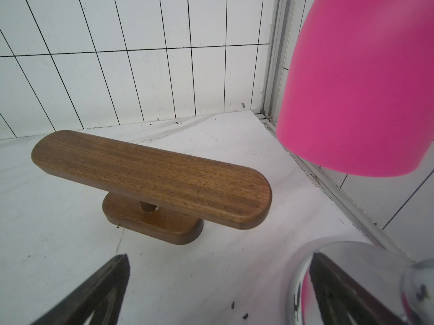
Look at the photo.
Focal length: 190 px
Sideways, where's the stand at pixel column 148, row 177 compared to the fingertips?
[a] 6.4cm to the right
[b] 6.4cm to the left
=> [b] 6.4cm to the left
